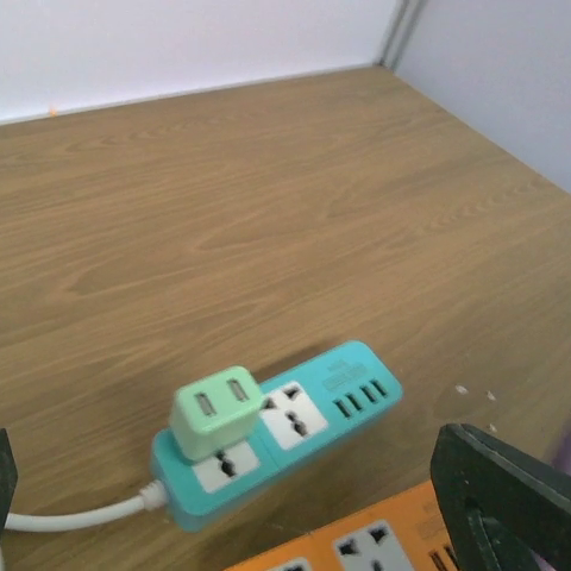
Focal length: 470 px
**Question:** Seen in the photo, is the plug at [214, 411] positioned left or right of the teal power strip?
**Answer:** left

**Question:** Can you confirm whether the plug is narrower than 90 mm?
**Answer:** yes

